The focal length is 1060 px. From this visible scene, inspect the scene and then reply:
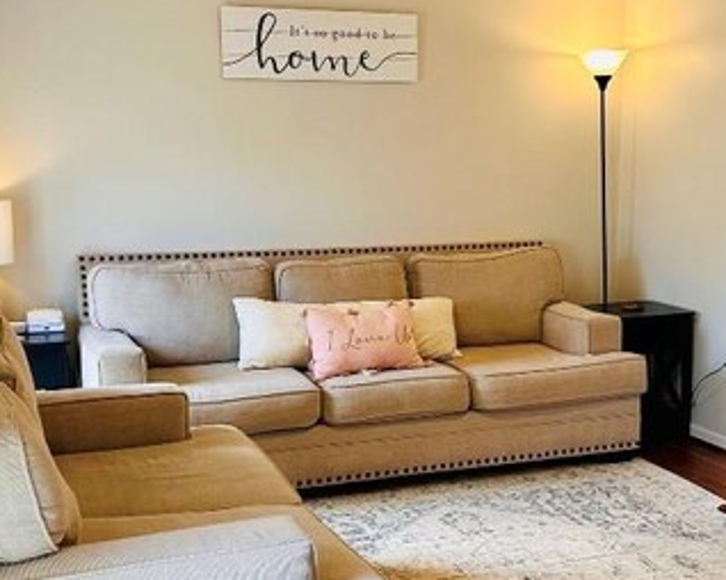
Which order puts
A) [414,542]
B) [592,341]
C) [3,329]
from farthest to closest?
[592,341] → [414,542] → [3,329]

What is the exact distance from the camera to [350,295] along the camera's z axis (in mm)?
4747

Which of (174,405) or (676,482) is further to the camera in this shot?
(676,482)

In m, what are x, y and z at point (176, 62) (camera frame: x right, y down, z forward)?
(-0.81, -1.00, 4.71)

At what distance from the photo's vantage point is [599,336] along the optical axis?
15.2ft

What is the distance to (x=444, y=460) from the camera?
436 centimetres

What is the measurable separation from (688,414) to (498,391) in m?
1.30

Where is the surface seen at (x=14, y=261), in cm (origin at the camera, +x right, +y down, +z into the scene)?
(-147, -12, 455)

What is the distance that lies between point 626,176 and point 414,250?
1.23 metres

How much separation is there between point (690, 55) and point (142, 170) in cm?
257

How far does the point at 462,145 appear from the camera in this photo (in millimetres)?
5184

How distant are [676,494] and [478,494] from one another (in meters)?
0.80

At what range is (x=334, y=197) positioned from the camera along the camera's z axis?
16.5 ft

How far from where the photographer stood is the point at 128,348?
4.07m

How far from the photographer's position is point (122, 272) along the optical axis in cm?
453

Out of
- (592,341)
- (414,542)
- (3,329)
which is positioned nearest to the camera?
(3,329)

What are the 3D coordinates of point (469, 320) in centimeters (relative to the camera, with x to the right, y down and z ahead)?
(50, 14, 495)

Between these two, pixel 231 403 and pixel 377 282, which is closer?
pixel 231 403

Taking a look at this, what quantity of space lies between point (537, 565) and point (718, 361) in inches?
71.7

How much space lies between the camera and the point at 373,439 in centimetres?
424

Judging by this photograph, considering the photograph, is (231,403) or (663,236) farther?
(663,236)

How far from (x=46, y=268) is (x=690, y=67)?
120 inches

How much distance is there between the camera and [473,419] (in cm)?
438
